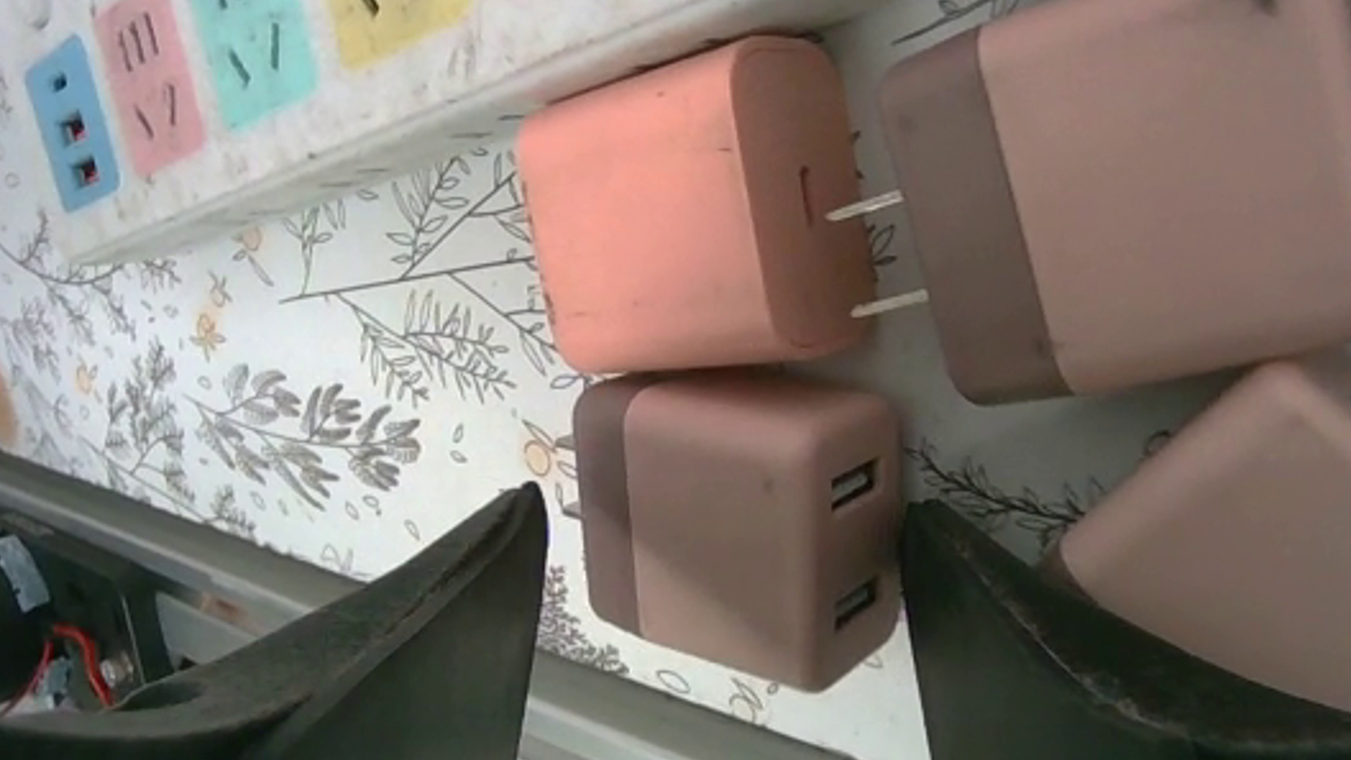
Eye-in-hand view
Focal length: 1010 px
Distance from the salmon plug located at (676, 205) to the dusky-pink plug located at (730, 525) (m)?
around 0.043 meters

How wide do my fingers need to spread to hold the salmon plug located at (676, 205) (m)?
around 0.047 meters

